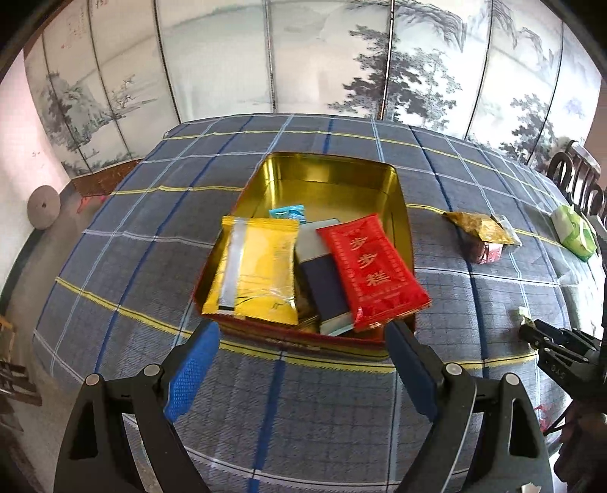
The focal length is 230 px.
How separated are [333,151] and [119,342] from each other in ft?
1.445

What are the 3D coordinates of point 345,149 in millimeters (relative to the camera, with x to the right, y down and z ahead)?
(79, -201, 398)

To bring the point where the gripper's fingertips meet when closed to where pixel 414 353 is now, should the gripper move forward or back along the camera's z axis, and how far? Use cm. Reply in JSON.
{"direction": "back", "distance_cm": 5.4}

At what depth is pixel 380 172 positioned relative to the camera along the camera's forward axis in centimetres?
29.0

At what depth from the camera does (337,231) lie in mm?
209

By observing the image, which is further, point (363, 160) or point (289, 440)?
point (363, 160)

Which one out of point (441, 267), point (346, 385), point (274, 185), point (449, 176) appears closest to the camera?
point (346, 385)

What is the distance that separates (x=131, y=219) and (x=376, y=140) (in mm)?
491

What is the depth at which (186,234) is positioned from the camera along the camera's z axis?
0.278m

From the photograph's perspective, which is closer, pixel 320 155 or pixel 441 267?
pixel 441 267

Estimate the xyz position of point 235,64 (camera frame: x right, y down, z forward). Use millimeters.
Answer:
(-294, -849, 730)

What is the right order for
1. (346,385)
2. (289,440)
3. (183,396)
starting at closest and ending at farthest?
(183,396) < (289,440) < (346,385)

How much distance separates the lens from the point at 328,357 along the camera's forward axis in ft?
0.620

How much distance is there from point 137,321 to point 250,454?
0.180m

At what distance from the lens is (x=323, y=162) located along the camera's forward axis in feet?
0.983

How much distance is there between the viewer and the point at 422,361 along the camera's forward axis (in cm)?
7.1

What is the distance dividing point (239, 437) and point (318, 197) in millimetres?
294

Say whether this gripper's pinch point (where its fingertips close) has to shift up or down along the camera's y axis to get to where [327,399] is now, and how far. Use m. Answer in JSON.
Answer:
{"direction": "down", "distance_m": 0.082}

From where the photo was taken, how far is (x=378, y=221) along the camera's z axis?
20.7 cm

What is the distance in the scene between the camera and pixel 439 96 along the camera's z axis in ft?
2.391

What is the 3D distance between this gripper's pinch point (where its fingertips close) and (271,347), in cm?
8.3

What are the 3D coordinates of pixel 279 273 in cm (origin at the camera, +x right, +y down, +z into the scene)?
(-1.8, 1.3, 19.0)

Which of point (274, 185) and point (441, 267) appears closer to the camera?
point (441, 267)

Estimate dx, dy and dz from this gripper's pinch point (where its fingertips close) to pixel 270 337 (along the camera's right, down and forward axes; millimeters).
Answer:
(-25, 29, 49)

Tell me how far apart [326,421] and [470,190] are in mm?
428

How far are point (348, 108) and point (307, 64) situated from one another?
0.272 m

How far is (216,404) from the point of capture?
0.529 ft
